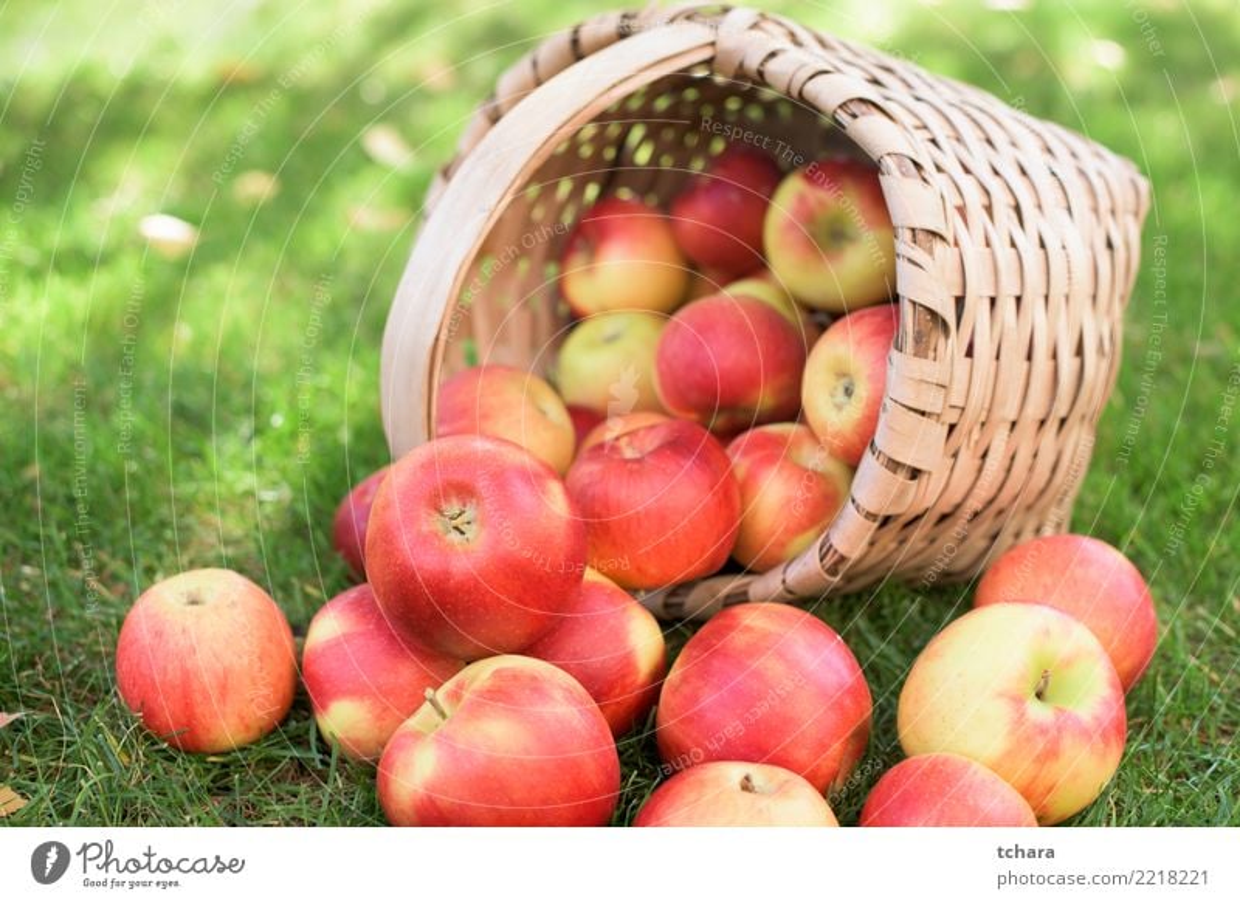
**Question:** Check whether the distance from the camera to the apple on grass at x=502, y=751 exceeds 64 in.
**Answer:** No

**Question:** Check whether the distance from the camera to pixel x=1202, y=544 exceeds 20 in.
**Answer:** Yes

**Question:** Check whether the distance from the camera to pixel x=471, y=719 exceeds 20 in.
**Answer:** Yes

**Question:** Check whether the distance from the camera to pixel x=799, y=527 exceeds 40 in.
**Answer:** No

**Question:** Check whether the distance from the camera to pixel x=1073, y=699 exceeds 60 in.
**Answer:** No

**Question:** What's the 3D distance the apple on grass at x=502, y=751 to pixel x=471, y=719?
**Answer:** Around 1.5 cm.

